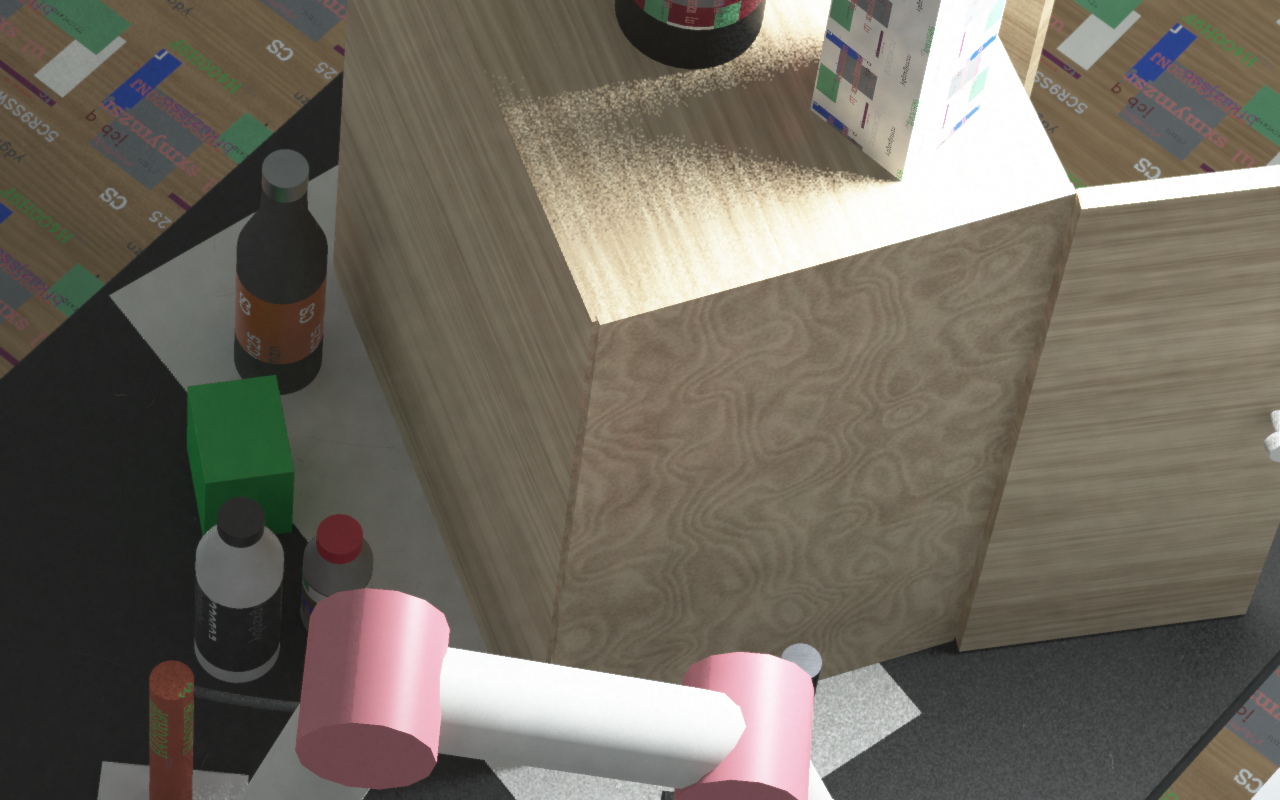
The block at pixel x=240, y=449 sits 3.42 metres from the camera.
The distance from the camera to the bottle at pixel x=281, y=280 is 3.42 metres.
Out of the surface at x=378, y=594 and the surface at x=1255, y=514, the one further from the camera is the surface at x=1255, y=514.
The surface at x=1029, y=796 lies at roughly 3.43 metres from the camera.
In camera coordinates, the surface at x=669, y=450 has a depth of 3.11 metres.
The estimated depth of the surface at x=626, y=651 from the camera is 3.31 metres.
